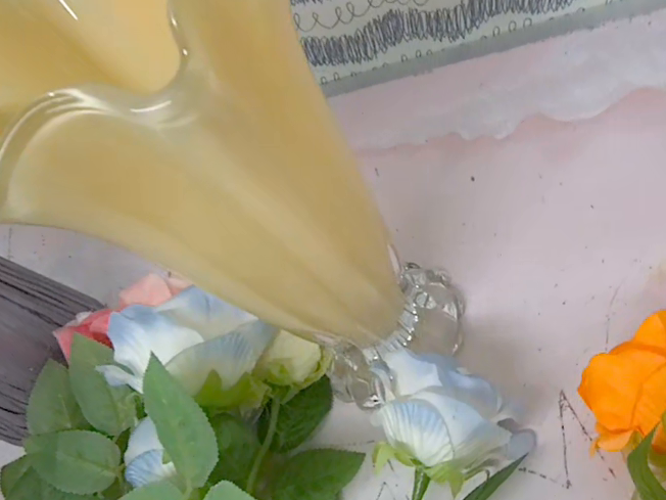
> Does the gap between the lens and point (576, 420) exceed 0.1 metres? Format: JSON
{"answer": true}
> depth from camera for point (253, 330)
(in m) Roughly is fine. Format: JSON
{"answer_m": 0.39}
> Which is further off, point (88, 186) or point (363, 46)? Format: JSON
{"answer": "point (363, 46)"}
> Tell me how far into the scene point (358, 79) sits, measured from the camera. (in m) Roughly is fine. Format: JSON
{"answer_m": 0.61}
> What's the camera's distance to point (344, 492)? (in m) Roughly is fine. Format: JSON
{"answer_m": 0.39}
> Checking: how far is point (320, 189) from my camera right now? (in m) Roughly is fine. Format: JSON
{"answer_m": 0.30}
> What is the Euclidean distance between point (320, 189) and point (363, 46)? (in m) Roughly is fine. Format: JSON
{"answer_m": 0.32}
